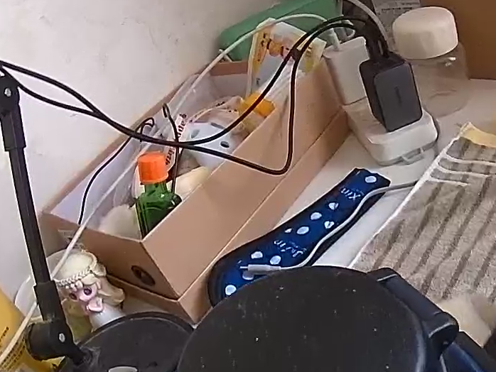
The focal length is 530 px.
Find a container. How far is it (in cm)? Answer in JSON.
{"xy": [426, 37], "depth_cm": 49.8}
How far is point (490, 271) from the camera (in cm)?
37.2
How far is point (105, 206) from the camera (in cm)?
47.4
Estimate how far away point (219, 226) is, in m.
0.431
